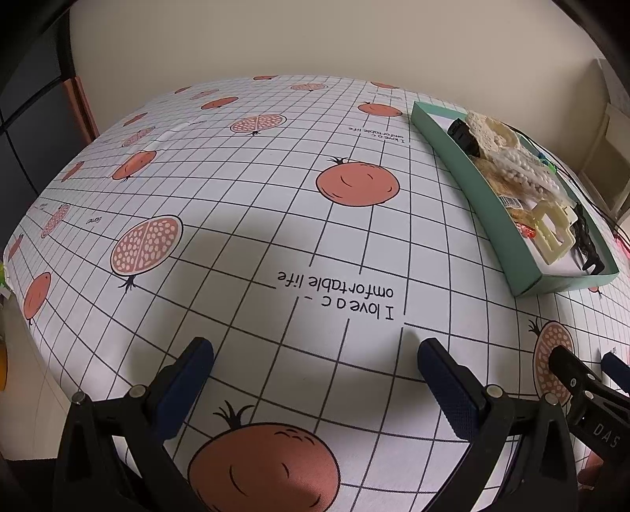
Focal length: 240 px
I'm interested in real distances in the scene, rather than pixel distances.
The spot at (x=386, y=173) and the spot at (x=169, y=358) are twenty-two centimetres apart.
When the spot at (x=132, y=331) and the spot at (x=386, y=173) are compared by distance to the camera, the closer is the spot at (x=132, y=331).
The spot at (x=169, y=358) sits eleven centimetres from the camera.
